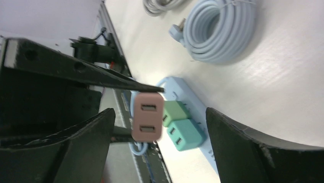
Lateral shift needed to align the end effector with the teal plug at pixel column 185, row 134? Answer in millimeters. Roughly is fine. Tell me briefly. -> Looks like 36 millimeters right.
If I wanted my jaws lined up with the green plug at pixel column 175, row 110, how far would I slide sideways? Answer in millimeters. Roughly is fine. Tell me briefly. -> About 24 millimeters right, I think.
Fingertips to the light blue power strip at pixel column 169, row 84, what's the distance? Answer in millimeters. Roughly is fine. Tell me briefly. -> I estimate 172 millimeters.
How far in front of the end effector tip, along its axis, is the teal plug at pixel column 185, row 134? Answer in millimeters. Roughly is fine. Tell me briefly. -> Estimated 17 millimeters.
